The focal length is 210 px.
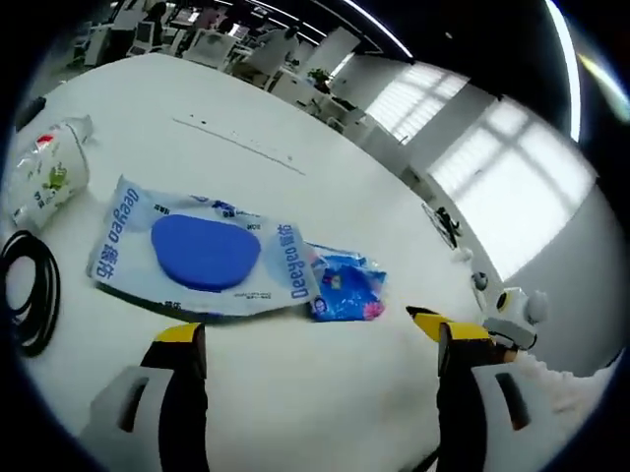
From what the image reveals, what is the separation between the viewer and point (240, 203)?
0.254m

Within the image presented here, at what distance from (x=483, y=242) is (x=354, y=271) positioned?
2189 mm

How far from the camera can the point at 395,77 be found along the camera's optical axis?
11.222ft

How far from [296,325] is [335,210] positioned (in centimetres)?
25.2

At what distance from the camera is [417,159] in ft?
8.757

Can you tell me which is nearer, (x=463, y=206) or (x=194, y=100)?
(x=194, y=100)

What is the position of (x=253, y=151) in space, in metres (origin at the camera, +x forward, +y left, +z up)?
(0.350, 0.127, 0.154)

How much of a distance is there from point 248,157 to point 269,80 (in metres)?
2.668

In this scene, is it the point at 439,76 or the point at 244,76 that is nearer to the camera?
the point at 244,76

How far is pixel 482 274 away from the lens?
3.736 feet

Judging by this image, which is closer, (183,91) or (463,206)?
(183,91)

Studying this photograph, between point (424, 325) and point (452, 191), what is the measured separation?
2527 millimetres

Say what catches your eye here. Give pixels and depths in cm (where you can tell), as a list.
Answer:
- small blue tissue pack (346, 292): 26.4 cm
- coiled black cable (25, 290)
- flat pale wipes pack (202, 254): 16.3 cm
- white table (295, 393): 14.6 cm
- white bottle (44, 172)

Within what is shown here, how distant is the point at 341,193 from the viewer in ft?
1.550

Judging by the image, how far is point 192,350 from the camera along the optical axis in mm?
67

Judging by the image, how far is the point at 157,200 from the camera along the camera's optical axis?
158mm

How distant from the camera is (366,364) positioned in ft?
0.708

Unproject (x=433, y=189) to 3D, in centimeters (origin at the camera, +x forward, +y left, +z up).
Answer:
(236.5, -143.4, 58.8)
